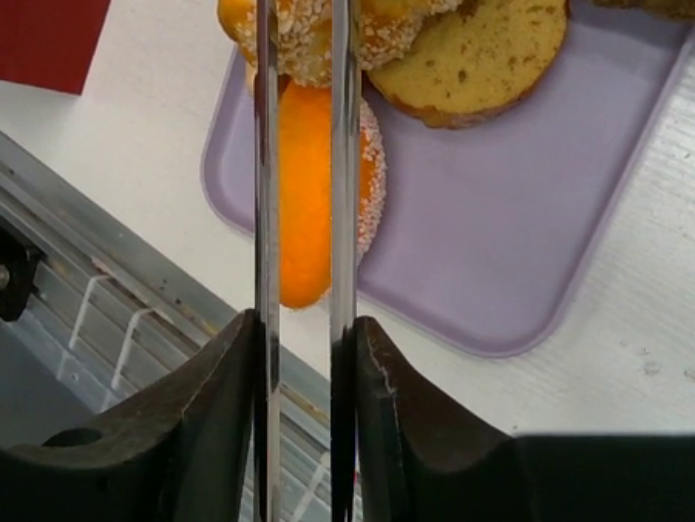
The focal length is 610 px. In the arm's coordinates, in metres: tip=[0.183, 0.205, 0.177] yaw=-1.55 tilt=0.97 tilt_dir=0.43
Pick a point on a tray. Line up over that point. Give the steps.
Tray: pixel (498, 206)
Spot straight below the gripper: (494, 290)
Error right in the image ≈ 0.002 m
Error up in the image ≈ 0.041 m
Image right, in the arm's axes = (cos(yaw), sin(yaw)) = (cos(-1.55), sin(-1.55)) = (0.021, -1.000)
Image up, in the arm's axes = (-sin(yaw), cos(yaw)) = (1.000, 0.021)
Move = error right × image right + error up × image up = 0.002 × (0.021, -1.000) + 0.041 × (1.000, 0.021) = (0.041, -0.001) m
Goal = tip + move = (0.183, 0.205) + (0.041, -0.001) = (0.224, 0.204) m
Distance to move = √(0.041² + (-0.001)²) = 0.041 m
Lined up before the move (within 0.02 m)? 0.041 ≥ 0.02, so no
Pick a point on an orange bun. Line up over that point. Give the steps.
Orange bun: pixel (306, 107)
Spot straight below the gripper: (494, 290)
Error right in the image ≈ -0.071 m
Error up in the image ≈ 0.085 m
Image right, in the arm's axes = (cos(yaw), sin(yaw)) = (cos(-1.55), sin(-1.55)) = (0.021, -1.000)
Image up, in the arm's axes = (-sin(yaw), cos(yaw)) = (1.000, 0.021)
Move = error right × image right + error up × image up = -0.071 × (0.021, -1.000) + 0.085 × (1.000, 0.021) = (0.084, 0.073) m
Goal = tip + move = (0.183, 0.205) + (0.084, 0.073) = (0.267, 0.278) m
Distance to move = √(0.084² + 0.073²) = 0.111 m
Lined up before the move (within 0.02 m)? 0.111 ≥ 0.02, so no
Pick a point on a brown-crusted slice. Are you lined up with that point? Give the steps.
Brown-crusted slice: pixel (481, 56)
Spot straight below the gripper: (494, 290)
Error right in the image ≈ 0.001 m
Error up in the image ≈ 0.105 m
Image right, in the arm's axes = (cos(yaw), sin(yaw)) = (cos(-1.55), sin(-1.55)) = (0.021, -1.000)
Image up, in the arm's axes = (-sin(yaw), cos(yaw)) = (1.000, 0.021)
Move = error right × image right + error up × image up = 0.001 × (0.021, -1.000) + 0.105 × (1.000, 0.021) = (0.105, 0.001) m
Goal = tip + move = (0.183, 0.205) + (0.105, 0.001) = (0.288, 0.206) m
Distance to move = √(0.105² + 0.001²) = 0.105 m
Lined up (within 0.02 m)? 0.105 ≥ 0.02, so no
